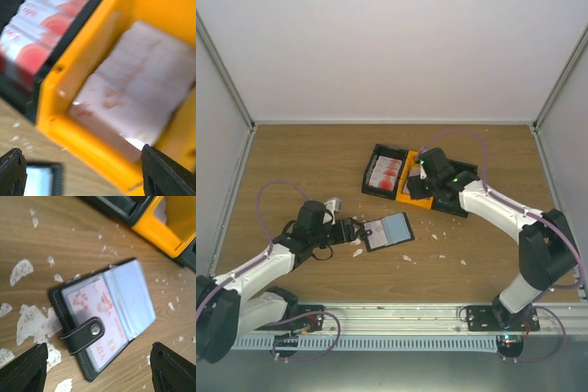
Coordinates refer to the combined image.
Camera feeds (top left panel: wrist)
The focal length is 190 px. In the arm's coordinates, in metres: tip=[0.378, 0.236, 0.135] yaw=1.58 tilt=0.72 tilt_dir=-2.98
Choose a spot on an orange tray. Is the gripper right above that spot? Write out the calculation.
Orange tray: pixel (86, 136)
Spot straight below the gripper: (95, 151)
Gap right in the picture ~ -0.008 m
Gap up in the picture ~ 0.012 m
Picture right, in the arm's axes = (cos(yaw), sin(yaw)) = (cos(1.58), sin(1.58)) = (-0.009, 1.000)
Picture up, in the arm's axes = (-sin(yaw), cos(yaw)) = (-1.000, -0.009)
Move = gap right * picture right + gap up * picture up = -0.008 * (-0.009, 1.000) + 0.012 * (-1.000, -0.009) = (-0.012, -0.008) m
Goal = tip + move = (0.378, 0.236) + (-0.012, -0.008) = (0.366, 0.228) m
Distance to move = sqrt((-0.012)**2 + (-0.008)**2) = 0.014 m
Lined up (within 0.02 m)? 0.014 < 0.02, so yes
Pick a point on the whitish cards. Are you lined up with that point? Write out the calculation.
Whitish cards: pixel (141, 91)
Spot straight below the gripper: (95, 151)
Gap right in the picture ~ 0.047 m
Gap up in the picture ~ 0.057 m
Picture right, in the arm's axes = (cos(yaw), sin(yaw)) = (cos(1.58), sin(1.58)) = (-0.009, 1.000)
Picture up, in the arm's axes = (-sin(yaw), cos(yaw)) = (-1.000, -0.009)
Move = gap right * picture right + gap up * picture up = 0.047 * (-0.009, 1.000) + 0.057 * (-1.000, -0.009) = (-0.057, 0.046) m
Goal = tip + move = (0.378, 0.236) + (-0.057, 0.046) = (0.321, 0.282) m
Distance to move = sqrt((-0.057)**2 + 0.046**2) = 0.073 m
Lined up (within 0.02 m)? 0.073 >= 0.02, so no
